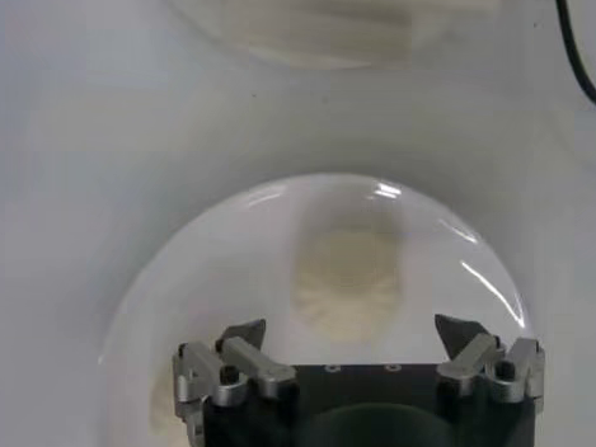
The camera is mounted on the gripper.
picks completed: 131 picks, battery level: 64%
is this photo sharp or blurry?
pretty blurry and soft
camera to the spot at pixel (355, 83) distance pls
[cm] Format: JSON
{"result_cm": 31.3}
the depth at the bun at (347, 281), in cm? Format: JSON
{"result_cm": 30.5}
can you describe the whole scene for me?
a dark gripper with metal-jointed fingers reaches over a white plate on a pale surface, with a round cream-coloured item on the plate and another partly hidden near the left finger. another pale round dish with a beige object on it sits at the top edge, and a thin dark cable runs down the upper right corner.
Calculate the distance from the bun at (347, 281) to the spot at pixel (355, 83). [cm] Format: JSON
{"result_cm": 14.8}
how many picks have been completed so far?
131 picks have been completed.
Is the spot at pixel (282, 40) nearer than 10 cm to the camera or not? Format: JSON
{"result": false}
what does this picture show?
a robot gripper is over a white plate with a pale, round, bun-like item on it.
